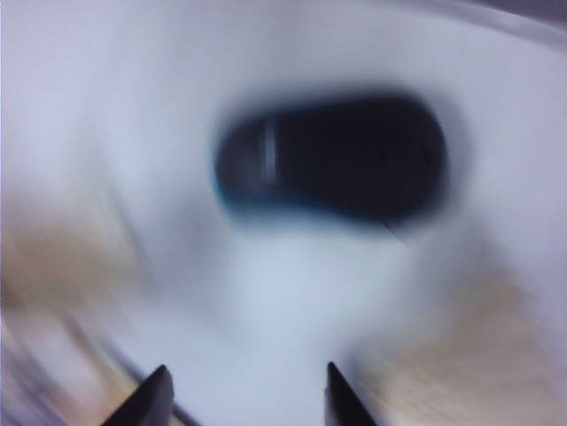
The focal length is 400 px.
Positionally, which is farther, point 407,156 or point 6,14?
point 6,14

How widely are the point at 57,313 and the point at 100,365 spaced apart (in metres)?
0.032

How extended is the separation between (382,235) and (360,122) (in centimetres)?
4.9

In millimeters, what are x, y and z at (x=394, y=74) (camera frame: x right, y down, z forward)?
(46, -60, 175)

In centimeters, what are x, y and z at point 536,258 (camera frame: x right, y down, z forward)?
(10.1, 1.9, 16.5)

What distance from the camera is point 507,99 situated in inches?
6.59

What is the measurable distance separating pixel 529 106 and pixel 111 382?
0.704 feet

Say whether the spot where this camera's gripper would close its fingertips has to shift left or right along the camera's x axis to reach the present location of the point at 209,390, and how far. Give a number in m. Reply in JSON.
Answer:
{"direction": "left", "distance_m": 0.026}

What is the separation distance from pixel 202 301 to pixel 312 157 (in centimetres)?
8.3

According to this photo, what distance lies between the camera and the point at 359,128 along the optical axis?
158 mm

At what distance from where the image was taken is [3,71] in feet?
0.681

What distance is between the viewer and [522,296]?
6.50 inches

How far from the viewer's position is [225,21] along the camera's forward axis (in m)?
0.190

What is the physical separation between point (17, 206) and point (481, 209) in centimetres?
21.5

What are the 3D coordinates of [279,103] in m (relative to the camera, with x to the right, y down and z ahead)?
(-0.004, -0.049, 0.183)

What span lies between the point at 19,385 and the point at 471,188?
22.0 centimetres

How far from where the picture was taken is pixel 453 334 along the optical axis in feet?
0.552

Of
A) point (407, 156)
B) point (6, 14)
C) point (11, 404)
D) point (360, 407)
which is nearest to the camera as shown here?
point (360, 407)

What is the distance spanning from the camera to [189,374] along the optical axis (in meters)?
0.179

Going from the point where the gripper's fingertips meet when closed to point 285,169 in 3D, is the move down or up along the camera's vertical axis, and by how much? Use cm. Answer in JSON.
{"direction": "up", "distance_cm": 5.3}

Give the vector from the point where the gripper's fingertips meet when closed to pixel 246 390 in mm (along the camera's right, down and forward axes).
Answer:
(-9, 41, 81)

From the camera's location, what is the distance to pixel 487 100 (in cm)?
16.9

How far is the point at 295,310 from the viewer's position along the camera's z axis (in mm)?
176

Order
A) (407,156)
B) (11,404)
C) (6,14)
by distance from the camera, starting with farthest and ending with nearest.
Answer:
(6,14)
(11,404)
(407,156)

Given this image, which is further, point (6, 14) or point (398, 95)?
point (6, 14)

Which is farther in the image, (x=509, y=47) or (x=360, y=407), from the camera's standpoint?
(x=509, y=47)

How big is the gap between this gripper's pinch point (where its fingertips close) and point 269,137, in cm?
8.4
